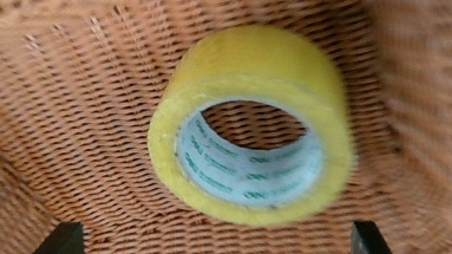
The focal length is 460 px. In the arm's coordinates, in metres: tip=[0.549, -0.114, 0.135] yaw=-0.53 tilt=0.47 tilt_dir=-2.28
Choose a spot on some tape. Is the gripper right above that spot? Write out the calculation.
Tape: pixel (256, 63)
Going straight down, the gripper lands at: (239, 105)
Offset right in the image ≈ 0.008 m
Offset up in the image ≈ 0.018 m
Image right, in the arm's axes = (cos(yaw), sin(yaw)) = (cos(-0.53), sin(-0.53)) = (0.863, -0.506)
Image up, in the arm's axes = (-sin(yaw), cos(yaw)) = (0.506, 0.863)
Move = offset right · image right + offset up · image up = 0.008 · (0.863, -0.506) + 0.018 · (0.506, 0.863) = (0.016, 0.011) m
Target = tip + move = (0.549, -0.114) + (0.016, 0.011) = (0.565, -0.103) m
Length of the move = √(0.016² + 0.011²) = 0.019 m
Lined up (within 0.02 m)? 0.019 < 0.02, so yes
